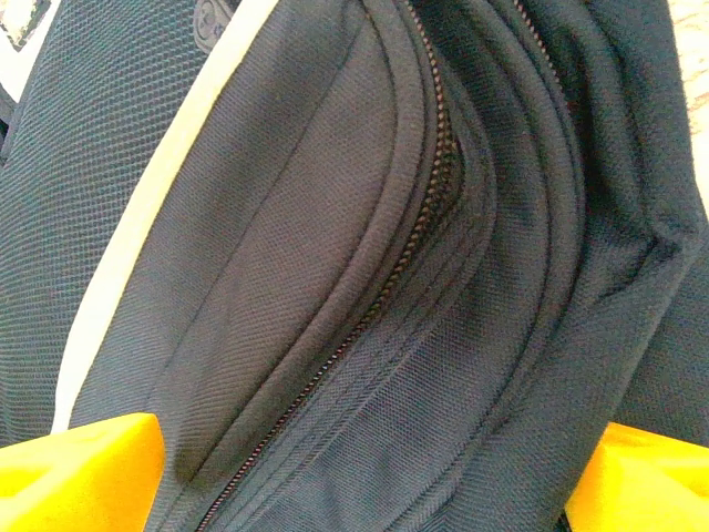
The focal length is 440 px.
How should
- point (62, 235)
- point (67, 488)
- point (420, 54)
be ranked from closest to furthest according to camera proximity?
point (67, 488), point (420, 54), point (62, 235)

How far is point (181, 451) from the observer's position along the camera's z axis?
0.103 metres

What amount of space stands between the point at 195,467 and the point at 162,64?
94 mm

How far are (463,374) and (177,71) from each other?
0.306 ft

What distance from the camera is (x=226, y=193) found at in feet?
0.318

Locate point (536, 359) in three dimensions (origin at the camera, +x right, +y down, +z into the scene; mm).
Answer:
(39, 19, 94)

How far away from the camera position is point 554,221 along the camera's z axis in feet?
0.306

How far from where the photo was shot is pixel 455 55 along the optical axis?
95 millimetres

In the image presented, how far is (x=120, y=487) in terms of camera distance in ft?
0.259

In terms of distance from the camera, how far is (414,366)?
10.2 centimetres

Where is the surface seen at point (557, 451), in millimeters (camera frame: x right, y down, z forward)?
(40, 36, 85)

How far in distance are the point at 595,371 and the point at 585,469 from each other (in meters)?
0.018

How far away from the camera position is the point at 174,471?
4.14 inches

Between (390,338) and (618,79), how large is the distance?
0.233 feet

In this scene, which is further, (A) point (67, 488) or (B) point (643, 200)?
(B) point (643, 200)

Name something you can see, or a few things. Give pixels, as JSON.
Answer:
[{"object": "zips", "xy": [388, 299]}]

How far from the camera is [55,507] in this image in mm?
63

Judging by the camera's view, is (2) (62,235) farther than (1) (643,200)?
Yes
